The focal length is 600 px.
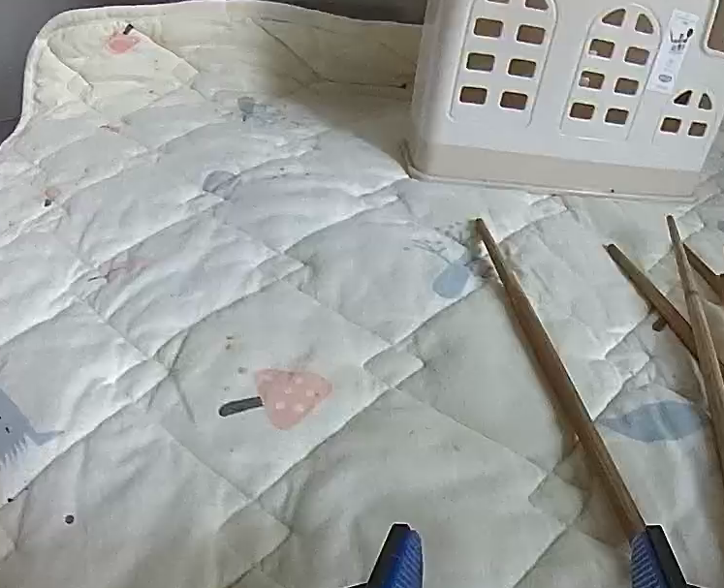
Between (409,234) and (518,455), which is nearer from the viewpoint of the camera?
(518,455)

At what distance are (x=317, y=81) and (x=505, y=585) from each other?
39.3cm

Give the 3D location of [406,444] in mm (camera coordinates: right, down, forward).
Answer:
(13, 47, 184)

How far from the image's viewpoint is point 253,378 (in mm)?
205

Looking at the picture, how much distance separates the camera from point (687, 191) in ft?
1.148

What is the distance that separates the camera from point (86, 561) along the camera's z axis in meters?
0.147

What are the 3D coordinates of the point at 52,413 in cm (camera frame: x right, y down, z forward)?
(-11.2, 3.6, 18.9)

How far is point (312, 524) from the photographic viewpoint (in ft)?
0.527

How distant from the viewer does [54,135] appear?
39.0 cm

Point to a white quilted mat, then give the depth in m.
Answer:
(182, 346), 0.217 m

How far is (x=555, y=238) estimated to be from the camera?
11.38 inches

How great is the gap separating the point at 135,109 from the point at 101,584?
0.363 meters

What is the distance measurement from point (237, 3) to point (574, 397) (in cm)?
37.8

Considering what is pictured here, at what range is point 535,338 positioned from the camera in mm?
224

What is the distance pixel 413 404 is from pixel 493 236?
0.120 meters

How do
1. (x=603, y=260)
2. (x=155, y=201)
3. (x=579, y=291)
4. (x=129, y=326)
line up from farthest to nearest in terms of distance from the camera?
1. (x=155, y=201)
2. (x=603, y=260)
3. (x=579, y=291)
4. (x=129, y=326)

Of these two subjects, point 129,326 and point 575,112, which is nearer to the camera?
point 129,326

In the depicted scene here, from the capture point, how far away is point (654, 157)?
12.92 inches
